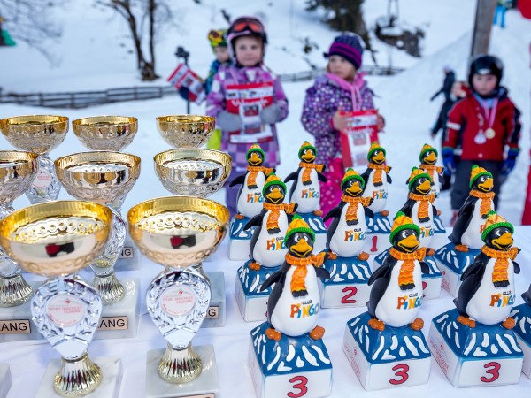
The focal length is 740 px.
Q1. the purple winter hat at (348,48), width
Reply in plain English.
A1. 0.17 meters wide.

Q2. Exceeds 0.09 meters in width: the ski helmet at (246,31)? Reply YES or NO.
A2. YES

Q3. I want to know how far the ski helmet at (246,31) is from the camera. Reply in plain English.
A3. The ski helmet at (246,31) sits about 3.93 meters away.

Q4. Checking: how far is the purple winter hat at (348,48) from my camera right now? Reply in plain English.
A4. 4.00 meters from the camera.

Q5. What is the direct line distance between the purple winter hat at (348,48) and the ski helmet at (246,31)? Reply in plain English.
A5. roughly 0.56 meters

